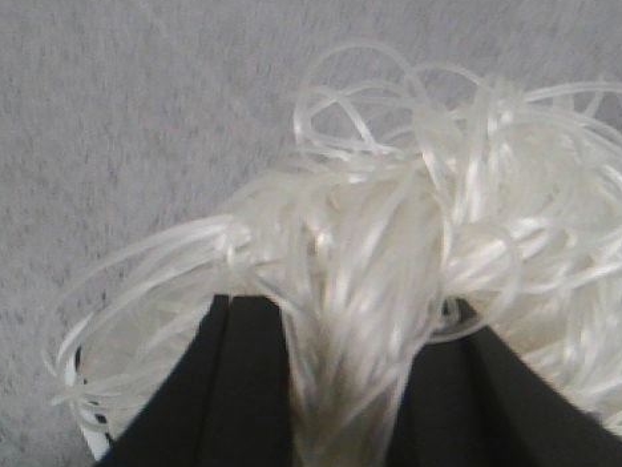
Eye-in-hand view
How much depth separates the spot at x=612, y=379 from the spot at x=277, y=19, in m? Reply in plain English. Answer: From the camera, the spot at x=277, y=19 is more distant than the spot at x=612, y=379 by 0.277 meters.
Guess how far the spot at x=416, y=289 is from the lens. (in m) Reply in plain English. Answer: The spot at x=416, y=289 lies at roughly 0.106 meters from the camera.
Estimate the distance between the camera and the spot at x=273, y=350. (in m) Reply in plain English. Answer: By my estimate, the spot at x=273, y=350 is 0.098 meters from the camera.
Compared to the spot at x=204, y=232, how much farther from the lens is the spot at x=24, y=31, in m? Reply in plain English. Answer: Depth-wise, the spot at x=24, y=31 exceeds the spot at x=204, y=232 by 0.223 meters.
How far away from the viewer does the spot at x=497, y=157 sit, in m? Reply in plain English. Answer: The distance between the lens and the spot at x=497, y=157 is 0.126 meters.
